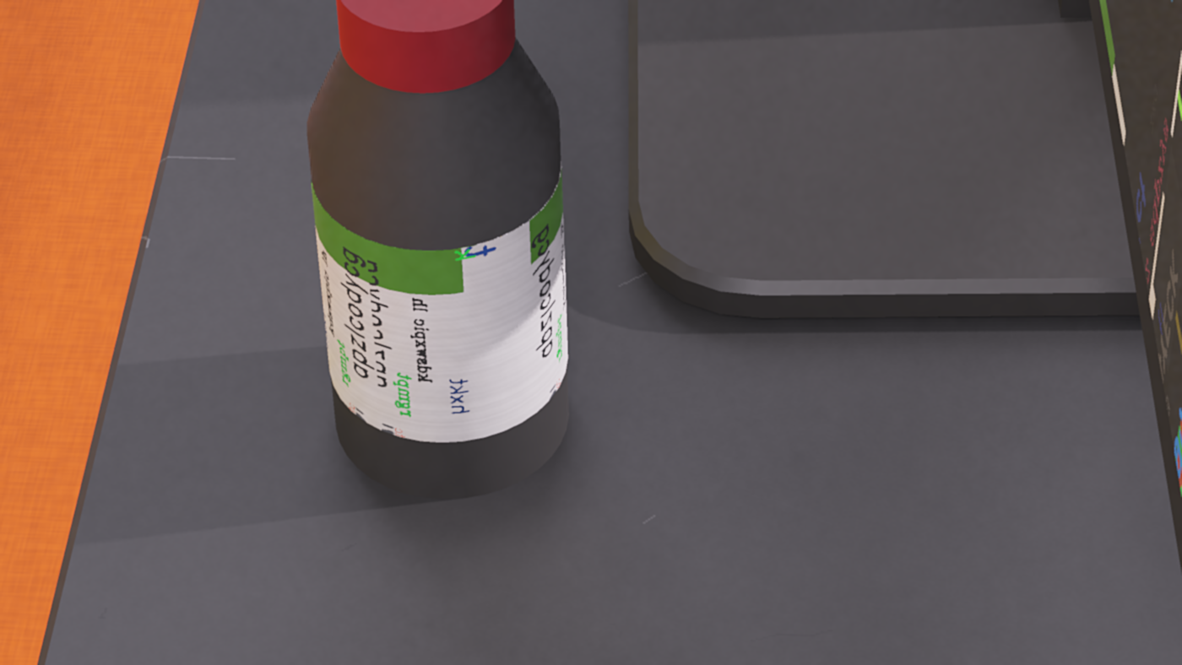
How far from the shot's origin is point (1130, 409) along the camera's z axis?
0.64 meters

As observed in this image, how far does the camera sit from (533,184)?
0.58 meters

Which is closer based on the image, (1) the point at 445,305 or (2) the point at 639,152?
(1) the point at 445,305

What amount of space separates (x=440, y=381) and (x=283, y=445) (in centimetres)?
4.6

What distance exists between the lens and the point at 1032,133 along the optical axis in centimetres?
68.1

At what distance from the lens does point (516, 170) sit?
577 millimetres

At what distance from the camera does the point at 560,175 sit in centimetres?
59.5

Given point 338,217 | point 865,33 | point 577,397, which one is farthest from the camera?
point 865,33

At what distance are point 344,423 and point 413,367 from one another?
0.100ft

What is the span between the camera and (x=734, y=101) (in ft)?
2.26

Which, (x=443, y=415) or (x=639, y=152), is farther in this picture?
(x=639, y=152)

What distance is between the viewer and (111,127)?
6.061 feet

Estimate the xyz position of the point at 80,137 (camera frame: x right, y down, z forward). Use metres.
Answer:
(-0.278, -0.106, 1.841)

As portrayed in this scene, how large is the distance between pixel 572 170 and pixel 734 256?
0.166 feet

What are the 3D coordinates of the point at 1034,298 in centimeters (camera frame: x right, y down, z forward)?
(8.5, -0.7, 65.0)

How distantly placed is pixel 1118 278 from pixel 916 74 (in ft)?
0.23

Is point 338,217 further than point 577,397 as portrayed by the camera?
No

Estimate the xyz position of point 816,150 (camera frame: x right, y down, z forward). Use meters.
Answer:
(0.045, -0.036, 0.678)

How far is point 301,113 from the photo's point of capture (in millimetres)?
705

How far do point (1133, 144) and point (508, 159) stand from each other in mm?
108

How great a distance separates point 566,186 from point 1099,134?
10.8 centimetres

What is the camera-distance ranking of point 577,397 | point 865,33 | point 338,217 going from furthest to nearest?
point 865,33 > point 577,397 > point 338,217

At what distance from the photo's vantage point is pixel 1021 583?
0.61m
